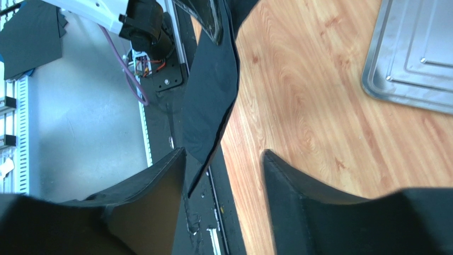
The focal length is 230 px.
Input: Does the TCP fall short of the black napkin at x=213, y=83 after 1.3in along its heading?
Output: yes
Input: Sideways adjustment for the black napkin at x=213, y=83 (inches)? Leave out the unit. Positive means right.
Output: -0.3
